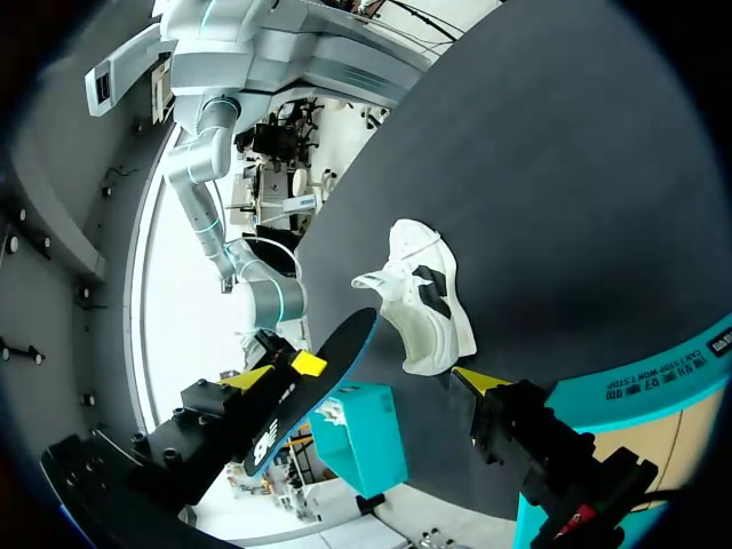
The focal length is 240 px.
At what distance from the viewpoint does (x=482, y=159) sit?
33.0 centimetres

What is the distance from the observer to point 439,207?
42.0 centimetres

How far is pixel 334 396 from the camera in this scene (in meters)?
0.560

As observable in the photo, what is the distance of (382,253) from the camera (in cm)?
58.2

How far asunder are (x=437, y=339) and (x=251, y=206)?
11.682ft

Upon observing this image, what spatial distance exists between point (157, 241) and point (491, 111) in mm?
3961

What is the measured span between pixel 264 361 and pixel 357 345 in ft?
0.529

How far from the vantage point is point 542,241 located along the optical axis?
261mm

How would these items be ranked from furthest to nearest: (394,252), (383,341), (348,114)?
(348,114) > (383,341) > (394,252)

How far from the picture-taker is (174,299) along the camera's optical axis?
2.530 metres

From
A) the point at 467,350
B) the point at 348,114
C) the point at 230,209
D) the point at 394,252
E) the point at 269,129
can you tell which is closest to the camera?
the point at 467,350

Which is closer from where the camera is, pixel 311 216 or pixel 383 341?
pixel 383 341

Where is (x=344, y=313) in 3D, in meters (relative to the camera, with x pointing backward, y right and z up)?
(-0.769, -0.061, -0.108)

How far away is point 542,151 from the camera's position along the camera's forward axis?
236 millimetres

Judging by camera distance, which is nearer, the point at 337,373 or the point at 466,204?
the point at 337,373

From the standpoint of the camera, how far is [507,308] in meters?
0.314

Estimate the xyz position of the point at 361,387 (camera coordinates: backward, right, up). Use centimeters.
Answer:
(-62.0, -0.5, -29.4)

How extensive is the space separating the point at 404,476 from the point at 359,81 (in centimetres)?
122.2

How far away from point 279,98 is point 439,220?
66.7cm

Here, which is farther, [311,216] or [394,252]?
[311,216]

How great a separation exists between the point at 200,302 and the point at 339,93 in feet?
10.094

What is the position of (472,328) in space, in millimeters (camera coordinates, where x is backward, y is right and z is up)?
(-370, 182, -81)

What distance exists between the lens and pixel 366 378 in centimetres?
67.1
